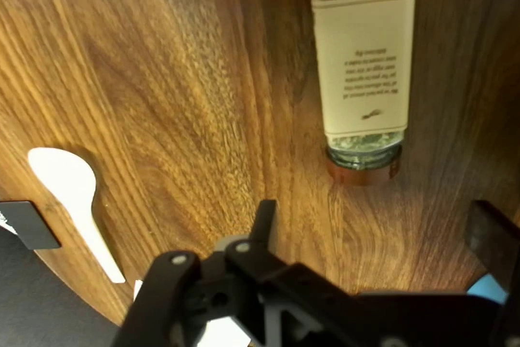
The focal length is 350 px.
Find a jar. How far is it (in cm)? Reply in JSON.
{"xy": [365, 72], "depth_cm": 15.9}
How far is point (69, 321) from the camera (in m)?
1.085
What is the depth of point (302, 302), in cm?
8.4
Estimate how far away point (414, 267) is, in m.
0.313
